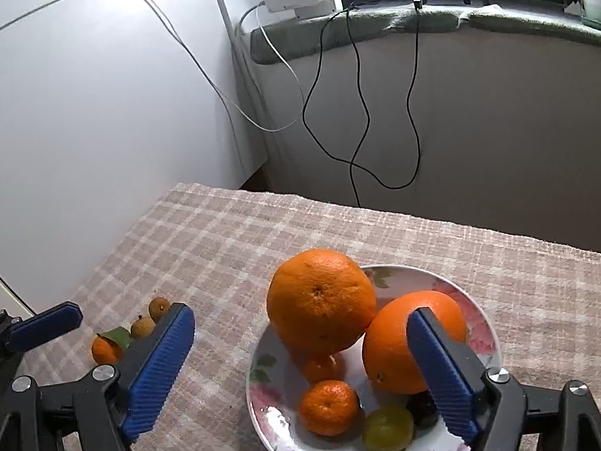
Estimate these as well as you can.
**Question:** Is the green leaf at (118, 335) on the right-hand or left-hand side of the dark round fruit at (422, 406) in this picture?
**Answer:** Left

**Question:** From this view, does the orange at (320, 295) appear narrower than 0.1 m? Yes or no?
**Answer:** Yes

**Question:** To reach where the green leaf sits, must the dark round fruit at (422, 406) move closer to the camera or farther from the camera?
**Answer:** Farther

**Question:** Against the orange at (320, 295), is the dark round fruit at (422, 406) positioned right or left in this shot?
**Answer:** Right

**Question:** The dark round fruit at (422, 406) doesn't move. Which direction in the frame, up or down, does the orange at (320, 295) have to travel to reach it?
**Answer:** Down

